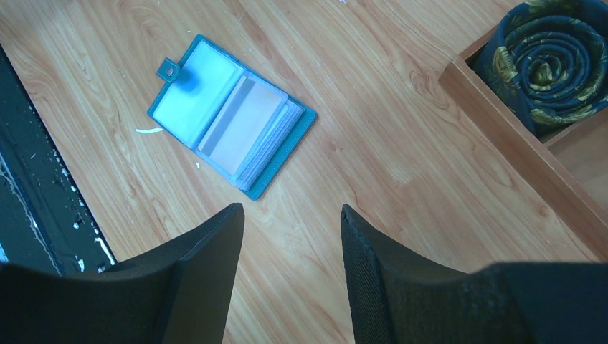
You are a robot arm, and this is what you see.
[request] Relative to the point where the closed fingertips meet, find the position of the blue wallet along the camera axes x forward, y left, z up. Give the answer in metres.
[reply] [0.165, 0.104, 0.082]
